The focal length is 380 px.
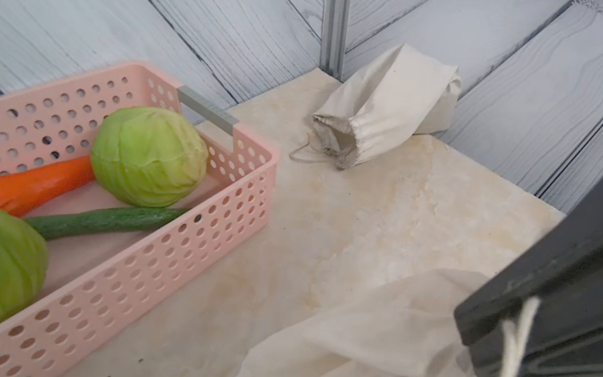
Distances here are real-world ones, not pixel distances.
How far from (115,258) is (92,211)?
115 mm

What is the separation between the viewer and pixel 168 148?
385 millimetres

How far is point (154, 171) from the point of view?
0.380 metres

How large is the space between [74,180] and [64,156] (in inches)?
1.08

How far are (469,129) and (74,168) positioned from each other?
1.711ft

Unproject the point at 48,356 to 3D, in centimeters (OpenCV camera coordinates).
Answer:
(-16.7, 10.8, 28.4)

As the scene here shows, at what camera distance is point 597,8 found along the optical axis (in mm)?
464

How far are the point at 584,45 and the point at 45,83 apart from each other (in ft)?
1.969

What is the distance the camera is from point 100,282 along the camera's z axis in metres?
0.288

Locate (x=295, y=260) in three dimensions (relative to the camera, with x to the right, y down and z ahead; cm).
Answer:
(-0.3, 7.1, 39.7)

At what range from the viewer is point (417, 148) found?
56.8cm

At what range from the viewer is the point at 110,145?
380 mm

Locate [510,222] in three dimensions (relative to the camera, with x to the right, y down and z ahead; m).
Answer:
(0.277, 0.040, 0.467)

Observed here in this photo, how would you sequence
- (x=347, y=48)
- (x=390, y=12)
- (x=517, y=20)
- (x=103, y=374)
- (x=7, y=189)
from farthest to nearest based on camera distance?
(x=347, y=48) > (x=390, y=12) > (x=517, y=20) > (x=7, y=189) > (x=103, y=374)

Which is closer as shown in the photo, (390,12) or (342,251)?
(342,251)

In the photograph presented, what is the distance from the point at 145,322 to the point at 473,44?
533 millimetres

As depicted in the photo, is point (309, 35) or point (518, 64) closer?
point (518, 64)

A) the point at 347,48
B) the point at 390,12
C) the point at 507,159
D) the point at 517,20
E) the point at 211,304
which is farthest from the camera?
the point at 347,48

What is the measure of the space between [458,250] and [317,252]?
0.168 meters

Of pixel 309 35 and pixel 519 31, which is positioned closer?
pixel 519 31

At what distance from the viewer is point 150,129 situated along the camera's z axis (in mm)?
385

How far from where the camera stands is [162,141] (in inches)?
15.17

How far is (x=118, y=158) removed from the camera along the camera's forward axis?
1.239 ft
